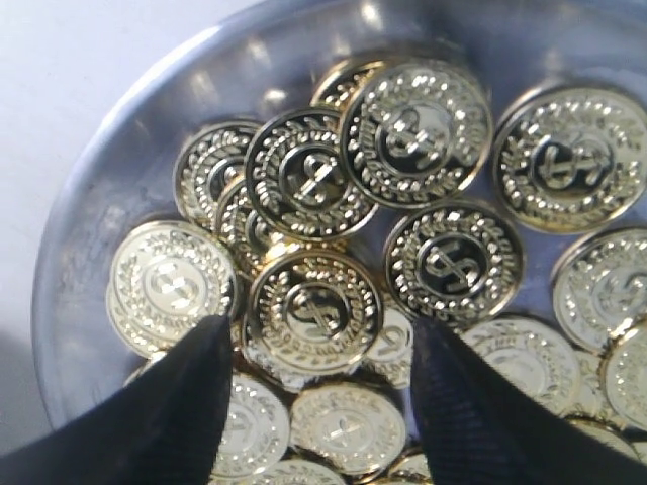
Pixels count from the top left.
How far from the camera would you say the spot at pixel 67,420 is (cm)? A rough figure will do.
14 cm, roughly.
Between the spot at pixel 358,63 and the spot at pixel 67,420, how far is it (cm)? A rough figure will do.
12 cm or so.
Any idea how far the spot at pixel 595,253 is from the spot at pixel 388,240 (cm)? A rough figure will do.
Looks like 5 cm.
Looking at this photo, what's the depth of the spot at pixel 181,110 (cm)? A rough figure will do.
The depth is 12 cm.
